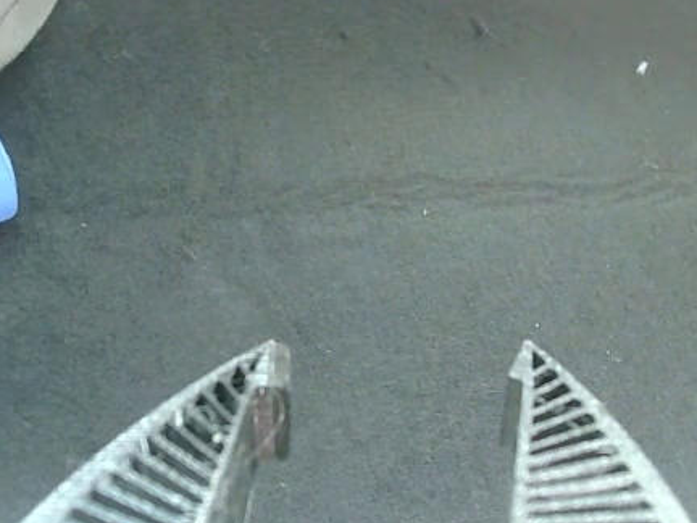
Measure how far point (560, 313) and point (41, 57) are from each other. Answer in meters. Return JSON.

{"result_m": 0.22}

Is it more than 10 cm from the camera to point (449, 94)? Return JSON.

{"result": true}

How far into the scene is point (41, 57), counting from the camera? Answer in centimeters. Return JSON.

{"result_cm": 27}

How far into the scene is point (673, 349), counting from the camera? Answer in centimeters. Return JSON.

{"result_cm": 30}

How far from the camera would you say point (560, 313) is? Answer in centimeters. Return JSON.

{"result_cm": 29}

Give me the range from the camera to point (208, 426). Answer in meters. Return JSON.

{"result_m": 0.11}

